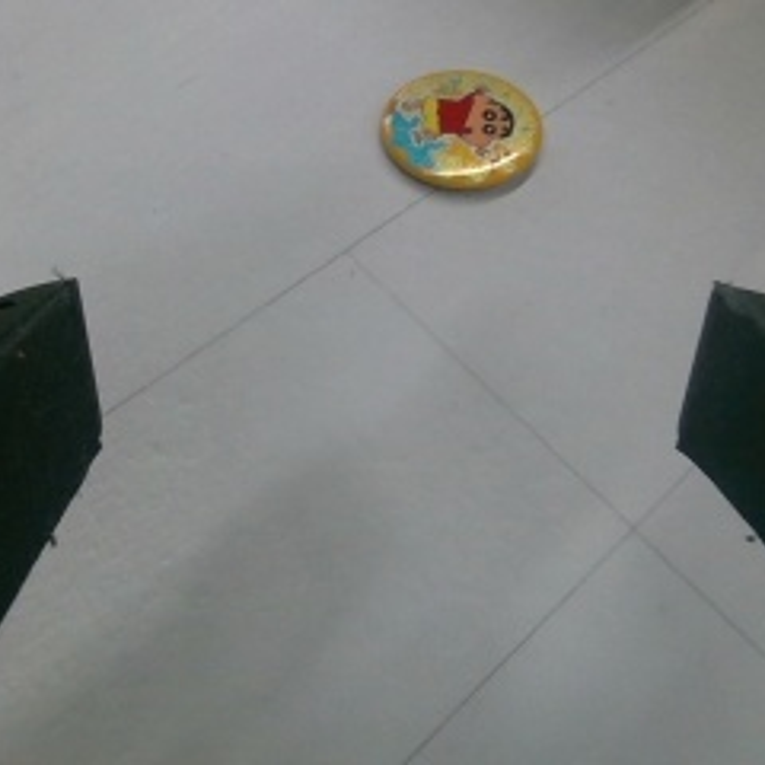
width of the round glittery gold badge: 4 cm.
